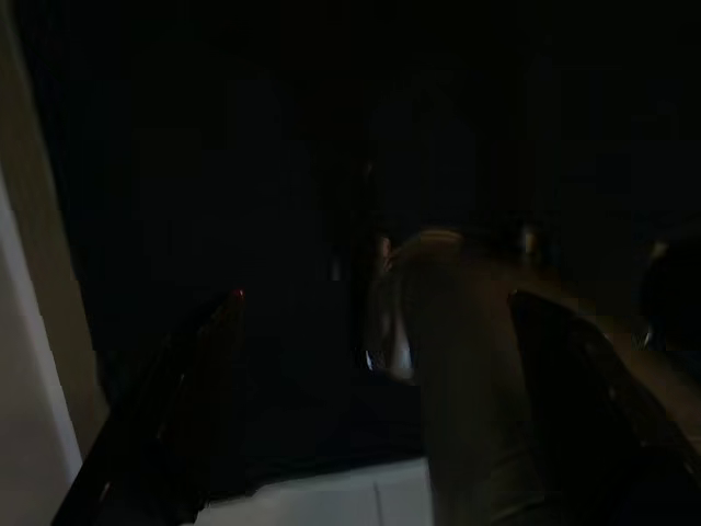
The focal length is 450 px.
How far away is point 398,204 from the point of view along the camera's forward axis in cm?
58.4

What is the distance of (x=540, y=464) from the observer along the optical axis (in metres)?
0.096

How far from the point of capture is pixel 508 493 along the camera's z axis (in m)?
0.096

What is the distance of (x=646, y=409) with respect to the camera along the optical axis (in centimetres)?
7.0

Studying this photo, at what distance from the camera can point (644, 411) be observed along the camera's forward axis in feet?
0.227

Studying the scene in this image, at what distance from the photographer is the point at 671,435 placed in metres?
0.066

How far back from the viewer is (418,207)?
58.6 centimetres

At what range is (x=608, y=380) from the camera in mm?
74
